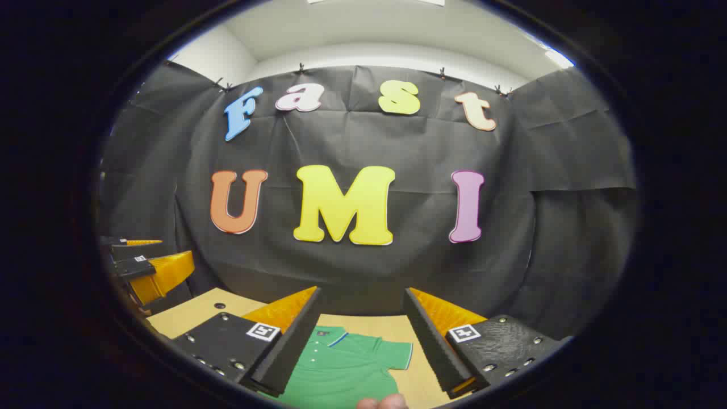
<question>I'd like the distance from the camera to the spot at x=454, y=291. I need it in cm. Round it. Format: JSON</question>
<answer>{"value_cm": 63}</answer>
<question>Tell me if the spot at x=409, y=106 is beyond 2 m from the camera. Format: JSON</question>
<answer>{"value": false}</answer>
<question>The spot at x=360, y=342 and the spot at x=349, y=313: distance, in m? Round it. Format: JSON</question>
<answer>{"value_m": 0.19}</answer>
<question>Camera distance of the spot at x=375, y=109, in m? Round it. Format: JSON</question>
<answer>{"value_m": 0.70}</answer>
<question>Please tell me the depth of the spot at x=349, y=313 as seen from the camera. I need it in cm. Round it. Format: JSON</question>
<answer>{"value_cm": 61}</answer>
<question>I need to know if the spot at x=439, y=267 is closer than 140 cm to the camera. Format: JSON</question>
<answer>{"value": true}</answer>
